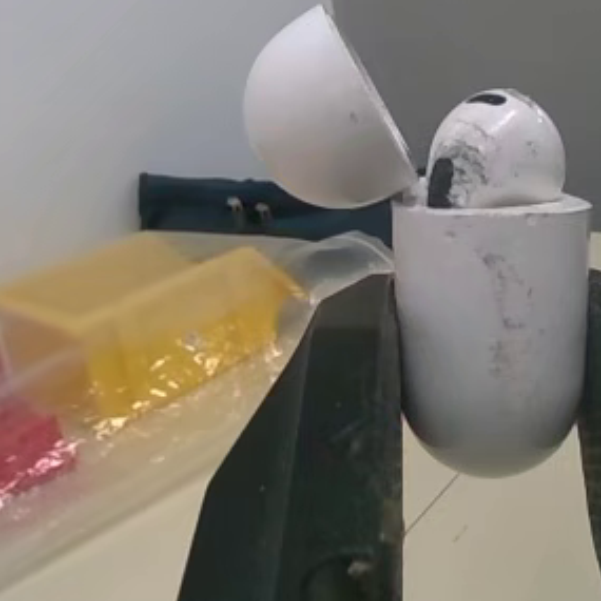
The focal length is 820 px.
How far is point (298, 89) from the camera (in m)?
0.082
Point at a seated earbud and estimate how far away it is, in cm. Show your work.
Position in the image: (496, 148)
Edge pixels: (431, 148), (564, 148)
Size in the image = 564 - 431 = 133 px
True size ~ 1.4 cm
Distance from the camera = focal length * true size / size in the image = 820 * 1.4 / 133 = 8.6 cm
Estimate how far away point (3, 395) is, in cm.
45.6
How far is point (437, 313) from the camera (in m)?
0.081
